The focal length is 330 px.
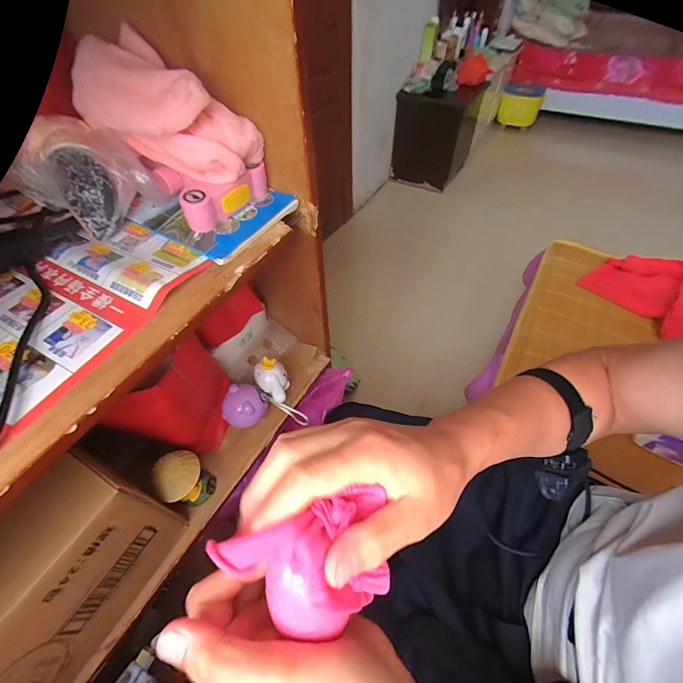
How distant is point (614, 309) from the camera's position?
33.04 inches

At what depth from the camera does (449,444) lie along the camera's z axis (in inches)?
9.62

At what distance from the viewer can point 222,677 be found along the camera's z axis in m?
0.160

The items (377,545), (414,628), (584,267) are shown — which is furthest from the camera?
(584,267)

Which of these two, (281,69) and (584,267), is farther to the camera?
(584,267)

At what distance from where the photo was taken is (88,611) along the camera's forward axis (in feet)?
1.171

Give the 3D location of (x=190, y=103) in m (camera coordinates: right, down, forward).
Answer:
(-0.143, -0.225, 0.316)

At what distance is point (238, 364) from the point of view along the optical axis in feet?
1.975

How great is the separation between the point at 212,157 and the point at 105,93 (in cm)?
11.1

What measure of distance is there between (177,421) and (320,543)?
0.327 metres

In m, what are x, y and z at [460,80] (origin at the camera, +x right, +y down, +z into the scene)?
(0.694, -1.521, 1.939)

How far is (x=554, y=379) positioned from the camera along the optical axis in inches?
13.16

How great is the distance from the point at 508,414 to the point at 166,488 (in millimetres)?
411

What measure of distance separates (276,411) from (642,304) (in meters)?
0.932

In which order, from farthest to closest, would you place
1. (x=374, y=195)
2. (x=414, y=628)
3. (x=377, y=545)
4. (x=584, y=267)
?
(x=374, y=195)
(x=584, y=267)
(x=414, y=628)
(x=377, y=545)

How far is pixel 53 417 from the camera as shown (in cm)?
25.6

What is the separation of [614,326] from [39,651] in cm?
111.6

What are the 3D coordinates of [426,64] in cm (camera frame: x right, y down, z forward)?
(48.0, -156.8, 188.3)

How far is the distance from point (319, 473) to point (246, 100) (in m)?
0.396

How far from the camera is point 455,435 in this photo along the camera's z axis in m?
0.259

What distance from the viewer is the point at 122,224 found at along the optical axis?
1.269ft

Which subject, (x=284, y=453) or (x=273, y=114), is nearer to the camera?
(x=284, y=453)

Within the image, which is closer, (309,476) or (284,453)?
(309,476)
